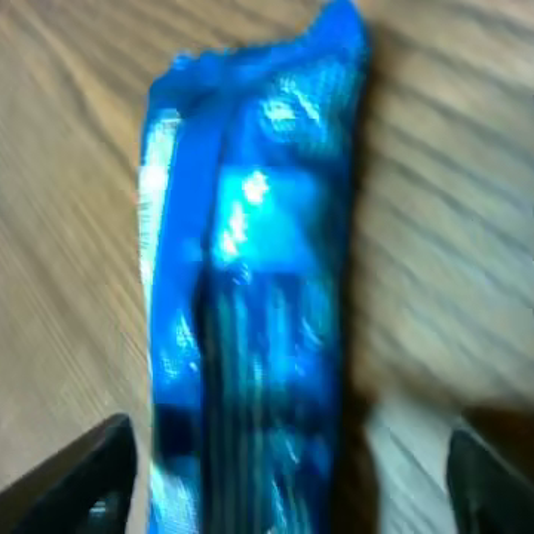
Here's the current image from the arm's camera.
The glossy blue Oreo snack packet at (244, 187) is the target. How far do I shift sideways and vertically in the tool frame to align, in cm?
You'd move 0.9 cm left and 4.7 cm up.

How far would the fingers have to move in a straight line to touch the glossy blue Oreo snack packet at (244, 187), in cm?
Looks like 5.0 cm.

